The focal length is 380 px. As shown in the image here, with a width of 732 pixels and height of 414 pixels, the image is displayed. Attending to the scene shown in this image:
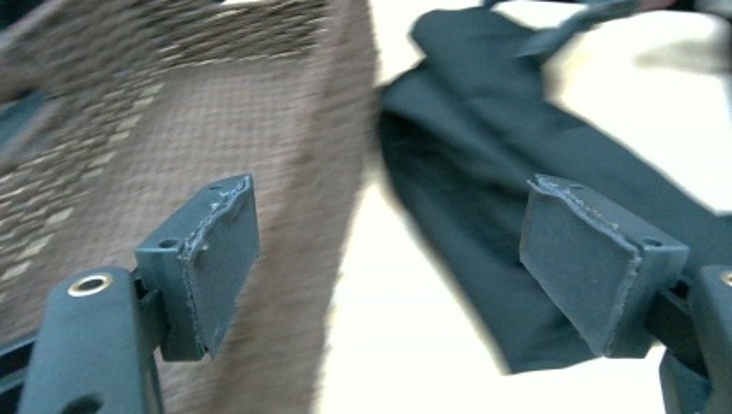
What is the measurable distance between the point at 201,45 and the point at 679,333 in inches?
18.34

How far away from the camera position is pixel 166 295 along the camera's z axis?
74mm

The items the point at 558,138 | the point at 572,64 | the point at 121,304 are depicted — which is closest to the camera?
the point at 121,304

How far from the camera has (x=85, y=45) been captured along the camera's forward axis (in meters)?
0.335

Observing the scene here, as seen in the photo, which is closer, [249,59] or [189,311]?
[189,311]

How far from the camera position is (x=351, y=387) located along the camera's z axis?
21.6 cm

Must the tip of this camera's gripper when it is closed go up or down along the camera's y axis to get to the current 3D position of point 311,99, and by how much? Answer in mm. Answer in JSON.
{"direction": "up", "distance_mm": 63}

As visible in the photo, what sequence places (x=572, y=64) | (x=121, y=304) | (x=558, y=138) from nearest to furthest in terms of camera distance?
(x=121, y=304) → (x=558, y=138) → (x=572, y=64)

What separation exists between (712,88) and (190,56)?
0.518 m

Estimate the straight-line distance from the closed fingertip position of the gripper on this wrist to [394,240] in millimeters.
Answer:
163

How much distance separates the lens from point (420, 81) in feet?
1.071

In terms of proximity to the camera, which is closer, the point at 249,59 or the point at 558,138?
the point at 558,138

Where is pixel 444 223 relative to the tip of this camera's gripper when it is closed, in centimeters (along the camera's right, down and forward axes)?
(4.7, 1.0, 15.9)

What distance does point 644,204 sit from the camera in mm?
254

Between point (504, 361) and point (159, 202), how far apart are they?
28.6 centimetres

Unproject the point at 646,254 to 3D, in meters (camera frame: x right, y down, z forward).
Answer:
(0.053, 0.009, 0.070)

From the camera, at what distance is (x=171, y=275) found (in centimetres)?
7.3

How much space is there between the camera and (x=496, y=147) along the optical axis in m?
0.279

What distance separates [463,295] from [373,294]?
5.8cm

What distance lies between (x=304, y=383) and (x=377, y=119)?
219 millimetres

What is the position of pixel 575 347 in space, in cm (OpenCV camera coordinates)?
(11.9, 8.0, 21.2)

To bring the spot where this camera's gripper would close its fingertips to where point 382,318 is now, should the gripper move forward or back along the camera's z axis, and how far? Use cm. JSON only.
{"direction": "forward", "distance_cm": 12.7}

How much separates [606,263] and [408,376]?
0.543 ft

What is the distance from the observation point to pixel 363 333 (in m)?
0.234

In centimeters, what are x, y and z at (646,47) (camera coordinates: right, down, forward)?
(28.3, -16.2, 37.5)

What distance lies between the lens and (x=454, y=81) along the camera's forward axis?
0.307 m

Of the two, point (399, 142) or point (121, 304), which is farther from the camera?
point (399, 142)
